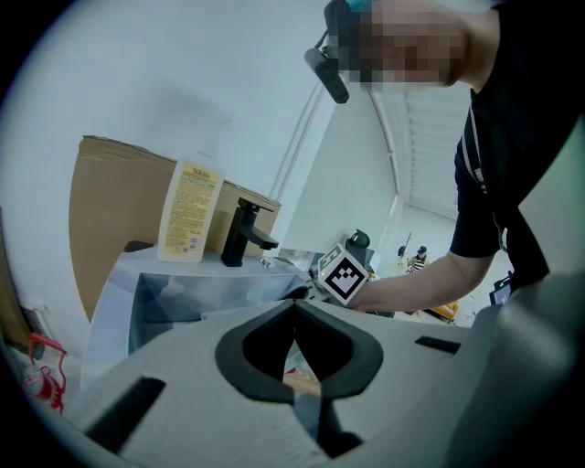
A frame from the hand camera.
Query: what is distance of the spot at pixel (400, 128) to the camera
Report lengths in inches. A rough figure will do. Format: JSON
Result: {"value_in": 52}
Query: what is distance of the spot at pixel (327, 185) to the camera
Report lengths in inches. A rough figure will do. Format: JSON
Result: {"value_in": 36}
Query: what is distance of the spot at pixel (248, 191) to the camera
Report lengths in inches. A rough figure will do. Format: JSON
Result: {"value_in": 15}
